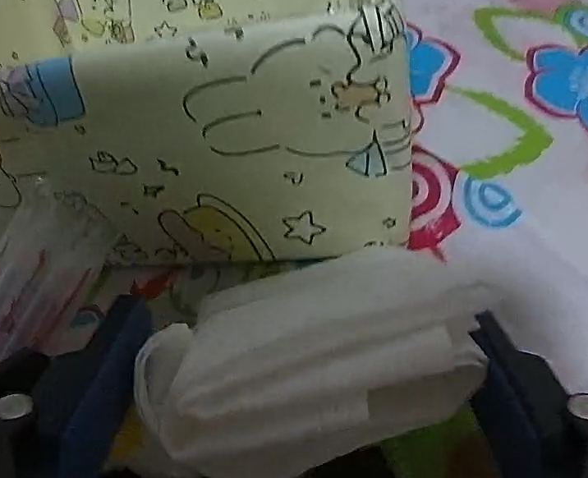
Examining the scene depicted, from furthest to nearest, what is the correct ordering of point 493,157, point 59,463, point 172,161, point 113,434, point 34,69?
1. point 493,157
2. point 172,161
3. point 34,69
4. point 113,434
5. point 59,463

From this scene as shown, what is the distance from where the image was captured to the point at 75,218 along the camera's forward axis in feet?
0.516

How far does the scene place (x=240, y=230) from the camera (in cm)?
16.5

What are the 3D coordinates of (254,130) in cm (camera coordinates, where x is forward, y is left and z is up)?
(12.7, 1.0, 2.8)

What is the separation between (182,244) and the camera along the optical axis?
173 mm

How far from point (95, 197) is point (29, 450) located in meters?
0.099

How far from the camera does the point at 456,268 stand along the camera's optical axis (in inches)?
6.71

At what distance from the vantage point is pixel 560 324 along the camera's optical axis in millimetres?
150

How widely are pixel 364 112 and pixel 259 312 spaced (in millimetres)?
55

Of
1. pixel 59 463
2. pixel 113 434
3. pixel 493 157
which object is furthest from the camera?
pixel 493 157

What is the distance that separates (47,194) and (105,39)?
149 mm

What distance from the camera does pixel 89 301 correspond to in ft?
0.615

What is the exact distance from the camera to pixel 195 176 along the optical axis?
0.144 meters

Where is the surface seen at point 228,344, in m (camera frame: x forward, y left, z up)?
(0.100, 0.013, -0.021)

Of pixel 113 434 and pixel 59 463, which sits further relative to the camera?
pixel 113 434

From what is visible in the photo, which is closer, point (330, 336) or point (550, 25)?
point (330, 336)

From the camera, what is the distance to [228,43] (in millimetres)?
106

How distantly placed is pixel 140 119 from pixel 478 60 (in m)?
0.185

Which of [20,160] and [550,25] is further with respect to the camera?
[550,25]

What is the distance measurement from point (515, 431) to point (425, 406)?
0.023 metres

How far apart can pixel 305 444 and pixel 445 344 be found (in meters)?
0.034

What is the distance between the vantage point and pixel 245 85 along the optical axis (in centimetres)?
11.5

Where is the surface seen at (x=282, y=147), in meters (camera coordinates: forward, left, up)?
(0.132, 0.003, 0.024)
